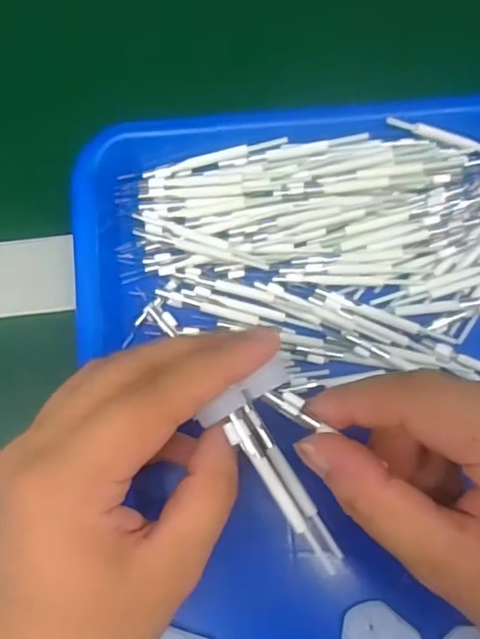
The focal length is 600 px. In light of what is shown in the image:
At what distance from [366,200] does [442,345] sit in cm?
7.8

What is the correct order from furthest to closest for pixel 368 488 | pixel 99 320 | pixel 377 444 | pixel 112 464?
1. pixel 99 320
2. pixel 377 444
3. pixel 368 488
4. pixel 112 464

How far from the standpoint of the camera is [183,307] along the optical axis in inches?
11.89

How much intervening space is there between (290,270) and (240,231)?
0.102 feet

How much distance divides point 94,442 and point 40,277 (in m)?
0.17

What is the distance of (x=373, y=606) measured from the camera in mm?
265

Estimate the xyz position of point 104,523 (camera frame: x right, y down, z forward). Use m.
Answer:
(-0.043, 0.064, 0.176)

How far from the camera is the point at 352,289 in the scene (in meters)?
0.31

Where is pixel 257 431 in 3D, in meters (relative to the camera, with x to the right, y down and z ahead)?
(0.006, 0.043, 0.222)

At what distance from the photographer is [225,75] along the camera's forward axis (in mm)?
837

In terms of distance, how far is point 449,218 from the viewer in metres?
0.31

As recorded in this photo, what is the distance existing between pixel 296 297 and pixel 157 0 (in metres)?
0.63

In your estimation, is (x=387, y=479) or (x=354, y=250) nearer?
(x=387, y=479)

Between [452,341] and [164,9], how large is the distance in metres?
0.66

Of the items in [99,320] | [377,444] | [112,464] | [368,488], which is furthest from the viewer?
[99,320]

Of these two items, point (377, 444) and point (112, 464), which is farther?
point (377, 444)

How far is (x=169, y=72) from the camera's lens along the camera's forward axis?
32.75 inches

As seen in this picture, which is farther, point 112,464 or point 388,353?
point 388,353

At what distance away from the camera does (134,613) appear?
0.19 meters

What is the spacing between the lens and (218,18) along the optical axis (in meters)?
0.81

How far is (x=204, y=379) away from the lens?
19.3 centimetres

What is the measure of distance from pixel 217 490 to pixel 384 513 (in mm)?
56

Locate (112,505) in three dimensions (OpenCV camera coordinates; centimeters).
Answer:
(-4.0, 5.9, 17.8)
